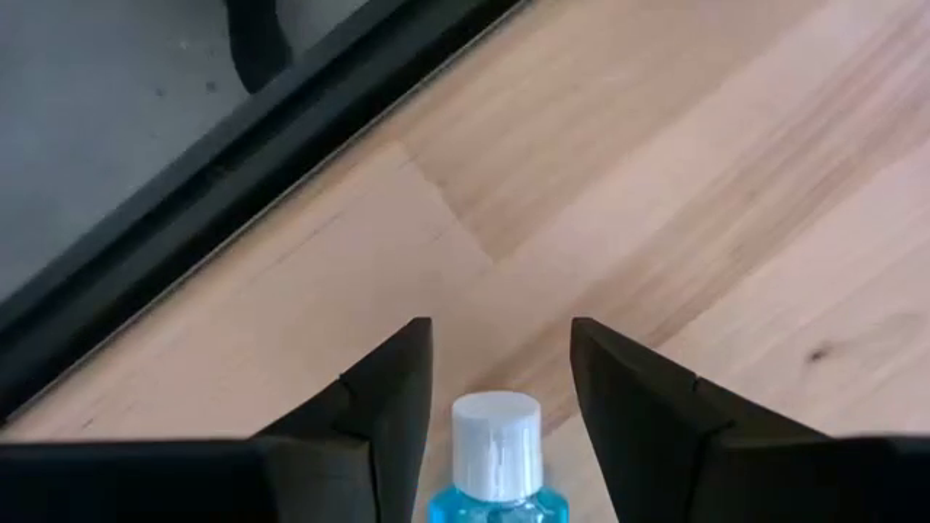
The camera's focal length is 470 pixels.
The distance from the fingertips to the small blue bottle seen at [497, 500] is 42 millimetres.
